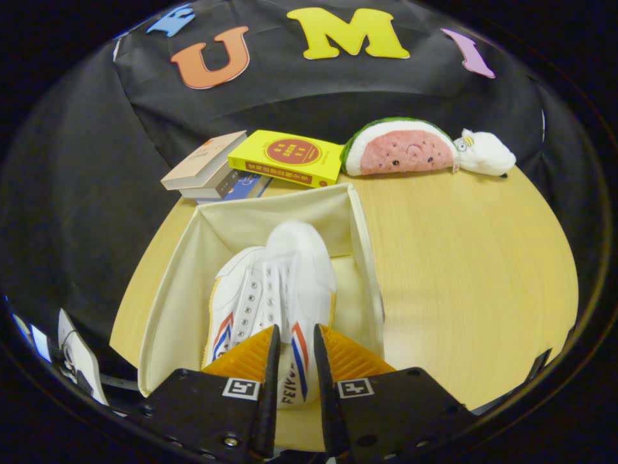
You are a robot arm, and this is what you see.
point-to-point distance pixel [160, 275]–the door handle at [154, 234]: not visible
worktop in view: yes
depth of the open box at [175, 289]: 179 millimetres
